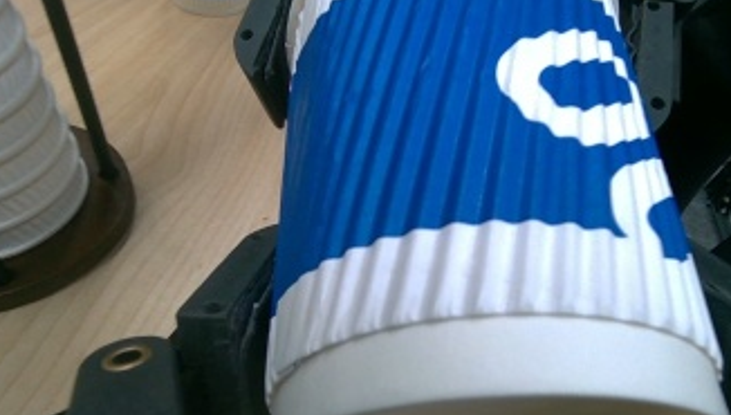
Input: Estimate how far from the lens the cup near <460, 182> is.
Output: 5.3 cm.
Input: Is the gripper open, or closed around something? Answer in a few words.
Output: Closed around something
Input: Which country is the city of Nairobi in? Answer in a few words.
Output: Kenya
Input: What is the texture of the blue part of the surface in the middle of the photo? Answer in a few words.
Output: Ridged, with many parallel grooves
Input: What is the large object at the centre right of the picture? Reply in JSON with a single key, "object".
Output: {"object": "paper cup"}
